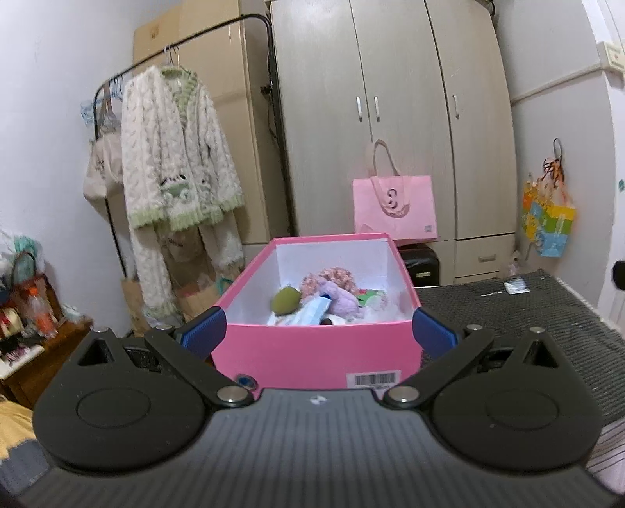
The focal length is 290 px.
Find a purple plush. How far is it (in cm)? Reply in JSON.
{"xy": [341, 297], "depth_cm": 34.5}
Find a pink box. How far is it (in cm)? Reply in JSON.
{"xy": [313, 351], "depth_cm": 24.4}
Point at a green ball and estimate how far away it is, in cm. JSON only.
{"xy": [286, 300], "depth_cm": 46.4}
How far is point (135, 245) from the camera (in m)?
0.88
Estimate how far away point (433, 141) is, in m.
1.11
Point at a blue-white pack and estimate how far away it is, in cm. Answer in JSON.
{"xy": [313, 310], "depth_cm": 30.6}
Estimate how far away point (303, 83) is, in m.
1.09
